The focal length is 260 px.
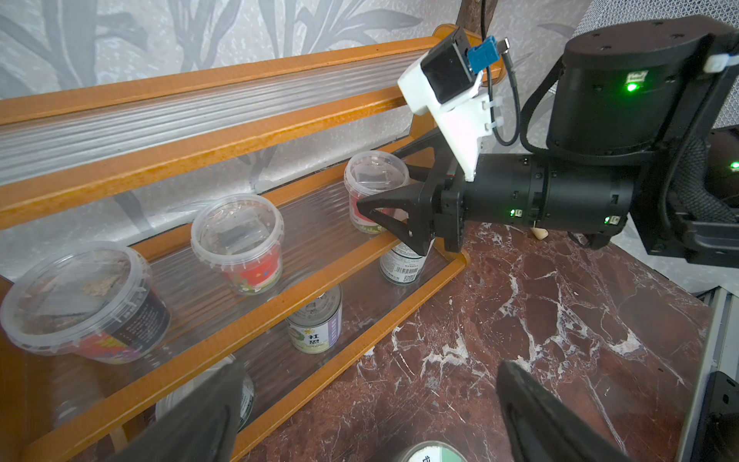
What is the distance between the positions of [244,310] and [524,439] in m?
0.221

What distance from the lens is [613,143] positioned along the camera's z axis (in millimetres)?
154

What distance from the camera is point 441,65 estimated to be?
16.8 cm

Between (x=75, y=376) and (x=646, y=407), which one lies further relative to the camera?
(x=646, y=407)

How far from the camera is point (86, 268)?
17.2 centimetres

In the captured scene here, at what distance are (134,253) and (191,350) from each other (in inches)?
3.18

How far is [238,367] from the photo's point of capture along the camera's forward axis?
9.4cm

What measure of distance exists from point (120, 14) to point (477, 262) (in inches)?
24.31

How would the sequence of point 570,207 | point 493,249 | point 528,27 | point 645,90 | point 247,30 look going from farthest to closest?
1. point 528,27
2. point 493,249
3. point 247,30
4. point 570,207
5. point 645,90

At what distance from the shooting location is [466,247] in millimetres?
513

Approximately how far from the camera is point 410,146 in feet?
0.922

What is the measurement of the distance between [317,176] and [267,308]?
0.178 m

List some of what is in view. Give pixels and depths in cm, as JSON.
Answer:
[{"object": "lowest-tier cans", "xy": [316, 323], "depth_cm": 29.0}]

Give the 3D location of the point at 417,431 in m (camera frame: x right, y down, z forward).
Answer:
(0.061, 0.233, 0.320)

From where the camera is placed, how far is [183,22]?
1.152ft

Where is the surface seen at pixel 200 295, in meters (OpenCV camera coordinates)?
(-0.154, 0.057, 0.238)

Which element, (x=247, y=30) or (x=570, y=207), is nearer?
(x=570, y=207)

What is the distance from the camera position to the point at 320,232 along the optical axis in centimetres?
30.0
